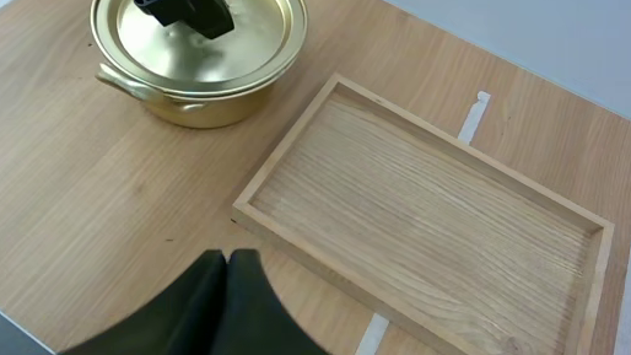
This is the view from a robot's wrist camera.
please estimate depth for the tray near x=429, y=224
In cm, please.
about 37.6 cm

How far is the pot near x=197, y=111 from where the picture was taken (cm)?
about 36.9 cm

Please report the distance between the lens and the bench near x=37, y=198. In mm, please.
about 357 mm

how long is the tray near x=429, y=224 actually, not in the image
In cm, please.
about 25.9 cm

